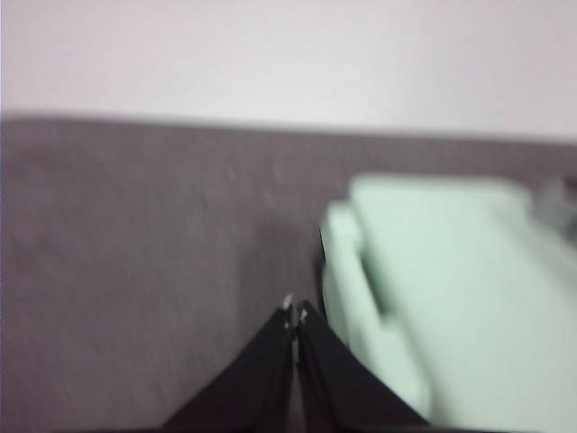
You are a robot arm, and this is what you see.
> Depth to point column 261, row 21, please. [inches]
Approximately 24.2 inches
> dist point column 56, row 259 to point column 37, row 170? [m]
Approximately 0.179 metres
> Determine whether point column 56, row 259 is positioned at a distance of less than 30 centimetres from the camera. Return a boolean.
False
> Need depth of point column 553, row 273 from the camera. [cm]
Approximately 25.7 centimetres
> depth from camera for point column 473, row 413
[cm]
Approximately 17.4 centimetres
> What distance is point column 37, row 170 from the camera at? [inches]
Approximately 18.8 inches
